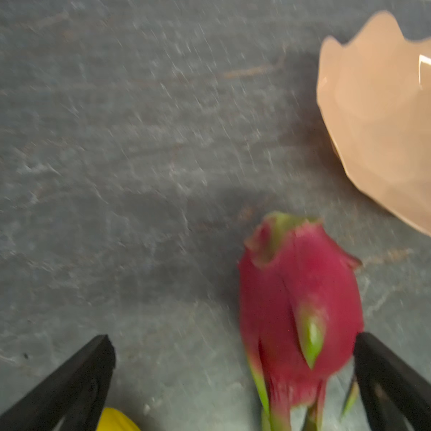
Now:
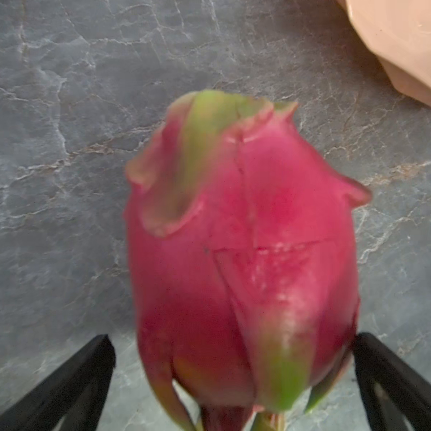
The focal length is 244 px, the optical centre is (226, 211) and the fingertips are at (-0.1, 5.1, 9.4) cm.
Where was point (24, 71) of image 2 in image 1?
[171, 185]
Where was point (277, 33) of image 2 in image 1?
[306, 169]
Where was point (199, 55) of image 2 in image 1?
[261, 179]
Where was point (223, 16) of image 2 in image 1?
[275, 160]
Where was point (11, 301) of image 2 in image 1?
[147, 313]
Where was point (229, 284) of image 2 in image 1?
[288, 289]
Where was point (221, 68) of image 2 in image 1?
[273, 187]
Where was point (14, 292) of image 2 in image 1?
[149, 308]
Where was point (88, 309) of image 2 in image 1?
[189, 326]
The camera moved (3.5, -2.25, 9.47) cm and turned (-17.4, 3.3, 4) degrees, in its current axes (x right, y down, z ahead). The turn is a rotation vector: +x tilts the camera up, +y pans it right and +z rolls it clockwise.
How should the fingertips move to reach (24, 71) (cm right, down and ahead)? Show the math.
Same point in image 1: (171, 185)
Lens distortion: small
With the camera's turn undone = (171, 185) rotated by (17.4, -3.3, -4) degrees = (146, 109)
Shift in x = 146 - 24 = 122 px
Pixels from centre = 146 - 226 = -80 px
Depth = (focal length · move right - pixels from centre · move ahead) / shift = (244 · 3.5 - (-80) · 9.47) / 122 = (854 - (-757.6)) / 122 = 1611.6 / 122 = 13.2 cm
Right of the camera ≈ -11.0 cm
Down from the camera ≈ -7.1 cm
Offset = (right, down, depth) - fingertips = (-11.0, -7.1, 13.2) - (-0.1, 5.1, 9.4) = (-10.9, -12.2, 3.8) cm
Would closing now pinch that exact spot? no
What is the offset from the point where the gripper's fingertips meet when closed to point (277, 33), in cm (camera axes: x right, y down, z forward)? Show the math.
Same point in image 1: (306, 169)
Lens distortion: small, but non-square pixels can throw off triangulation
Depth by eye ≈ 15.9 cm
Right of the camera ≈ 3.3 cm
Down from the camera ≈ -10.9 cm
Offset = (right, down, depth) - fingertips = (3.3, -10.9, 15.9) - (-0.1, 5.1, 9.4) = (3.4, -16.0, 6.5) cm
Would closing now pinch that exact spot? no
